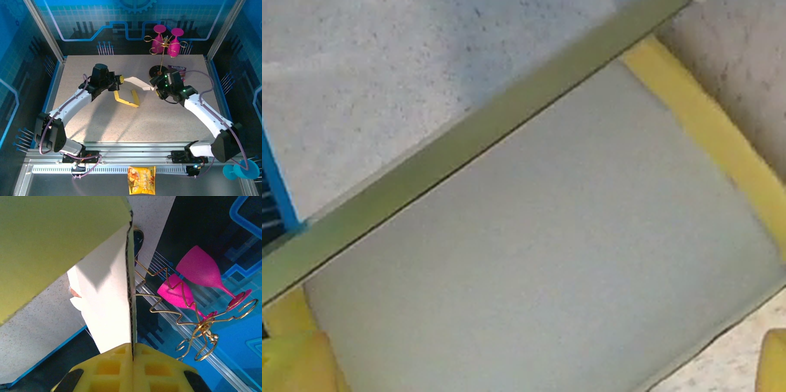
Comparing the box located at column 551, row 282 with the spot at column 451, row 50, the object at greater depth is the spot at column 451, row 50.
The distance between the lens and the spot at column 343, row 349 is 28.8 cm.
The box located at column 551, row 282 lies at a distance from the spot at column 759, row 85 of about 12.1 cm.
